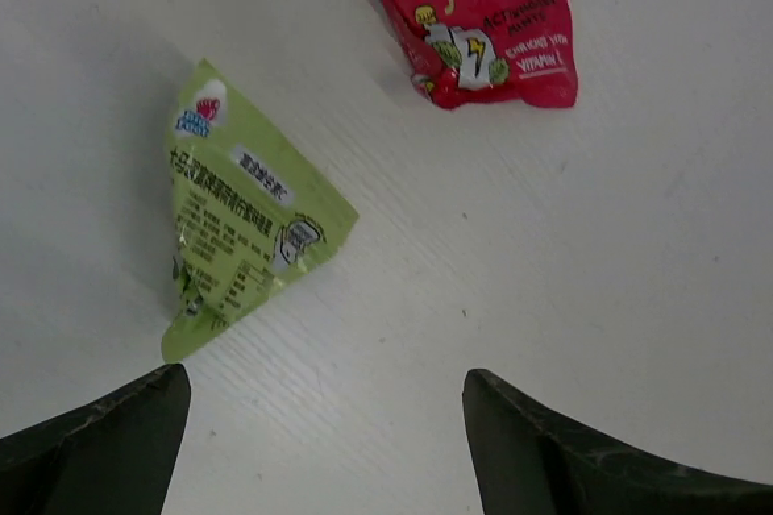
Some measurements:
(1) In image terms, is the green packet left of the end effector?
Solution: yes
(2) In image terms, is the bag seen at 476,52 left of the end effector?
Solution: no
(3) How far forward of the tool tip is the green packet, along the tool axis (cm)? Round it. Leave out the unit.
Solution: 7
